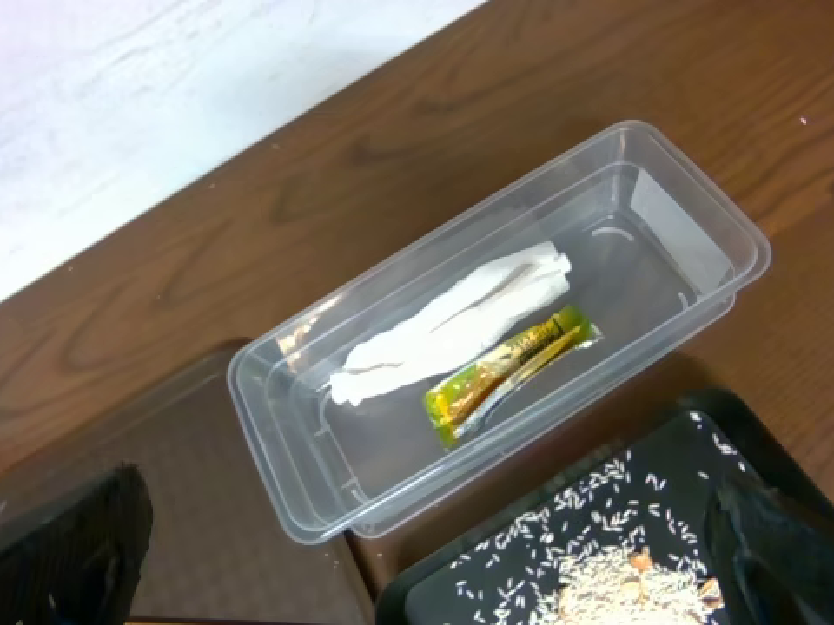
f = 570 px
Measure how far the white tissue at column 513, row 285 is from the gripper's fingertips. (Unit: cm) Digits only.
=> 33.0
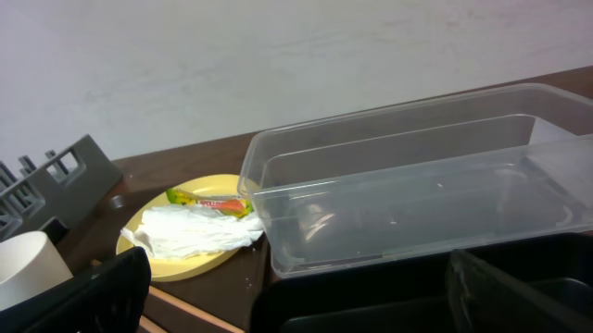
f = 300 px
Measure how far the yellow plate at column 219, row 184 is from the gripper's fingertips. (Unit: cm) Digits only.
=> 37.5
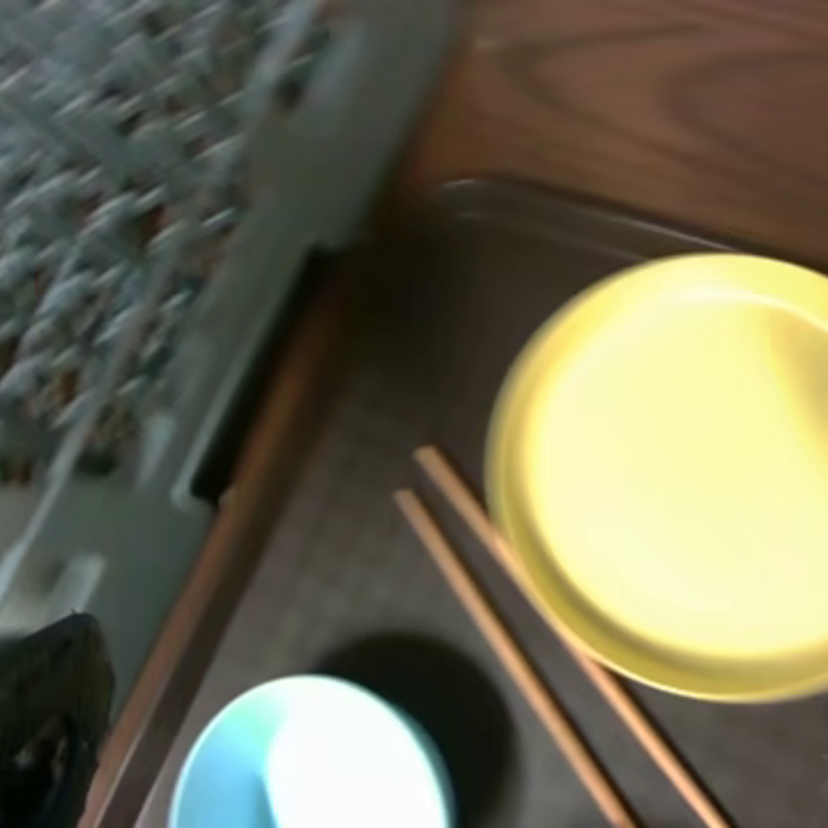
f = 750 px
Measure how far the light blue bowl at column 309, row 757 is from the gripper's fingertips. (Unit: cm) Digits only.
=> 28.4
